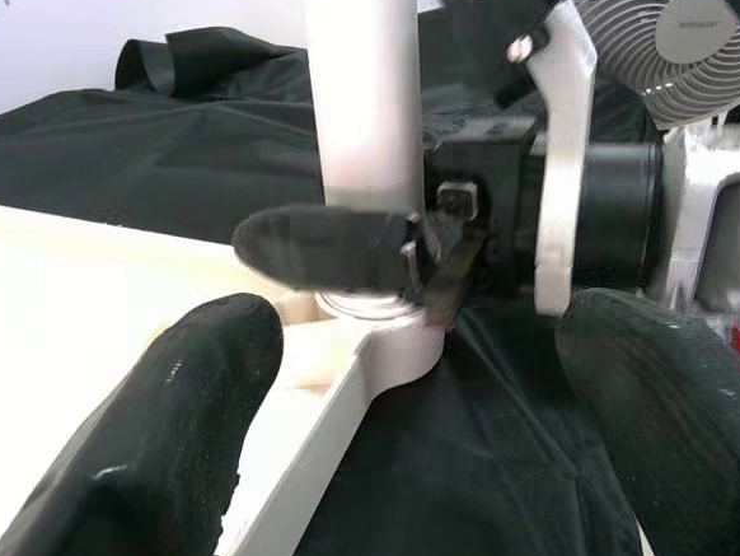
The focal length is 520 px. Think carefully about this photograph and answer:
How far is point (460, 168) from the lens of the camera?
0.16m

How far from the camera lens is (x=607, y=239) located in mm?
142

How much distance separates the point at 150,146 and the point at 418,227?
0.33m

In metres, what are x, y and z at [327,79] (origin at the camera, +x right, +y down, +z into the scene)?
(-0.013, -0.059, 0.155)

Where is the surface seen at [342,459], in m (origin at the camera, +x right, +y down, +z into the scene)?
(-0.010, 0.067, 0.189)

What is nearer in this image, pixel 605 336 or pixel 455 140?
pixel 605 336

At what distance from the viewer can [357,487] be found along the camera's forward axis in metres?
0.18

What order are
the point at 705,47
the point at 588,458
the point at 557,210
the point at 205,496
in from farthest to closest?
1. the point at 705,47
2. the point at 588,458
3. the point at 557,210
4. the point at 205,496

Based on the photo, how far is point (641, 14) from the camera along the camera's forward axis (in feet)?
1.39

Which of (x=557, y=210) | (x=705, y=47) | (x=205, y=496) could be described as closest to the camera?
(x=205, y=496)

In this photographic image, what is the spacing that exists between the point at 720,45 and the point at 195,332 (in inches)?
19.73

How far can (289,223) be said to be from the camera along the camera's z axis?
0.511 ft

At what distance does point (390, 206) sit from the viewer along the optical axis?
0.537 feet

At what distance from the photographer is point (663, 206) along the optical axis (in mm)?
138

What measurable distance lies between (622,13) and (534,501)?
0.41m

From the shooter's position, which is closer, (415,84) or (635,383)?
(635,383)

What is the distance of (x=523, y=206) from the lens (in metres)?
0.15

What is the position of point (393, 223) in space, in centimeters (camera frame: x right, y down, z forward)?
(0.6, -1.4, 13.9)

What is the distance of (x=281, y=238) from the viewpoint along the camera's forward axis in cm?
15.8

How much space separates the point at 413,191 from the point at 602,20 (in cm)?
37.3

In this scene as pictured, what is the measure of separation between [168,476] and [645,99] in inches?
20.67

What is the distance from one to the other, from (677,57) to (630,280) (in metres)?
0.39

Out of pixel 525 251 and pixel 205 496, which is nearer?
pixel 205 496
